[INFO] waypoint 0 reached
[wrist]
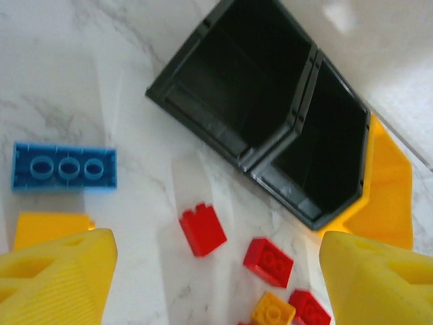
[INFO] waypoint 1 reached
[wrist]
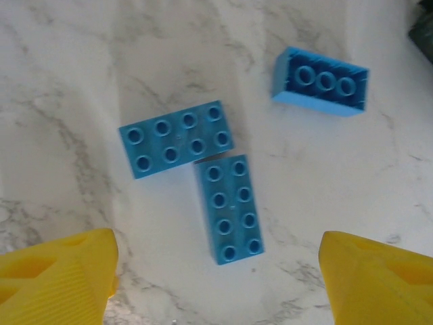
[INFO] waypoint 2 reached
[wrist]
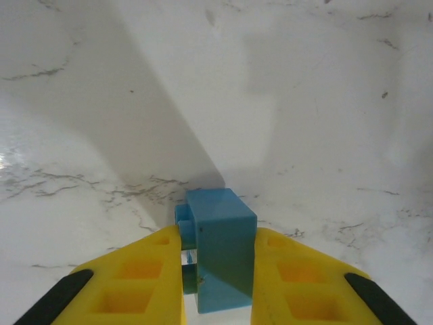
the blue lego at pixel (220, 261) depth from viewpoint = 8.2 centimeters.
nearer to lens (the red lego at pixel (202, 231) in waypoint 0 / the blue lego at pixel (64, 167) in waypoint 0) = The blue lego.
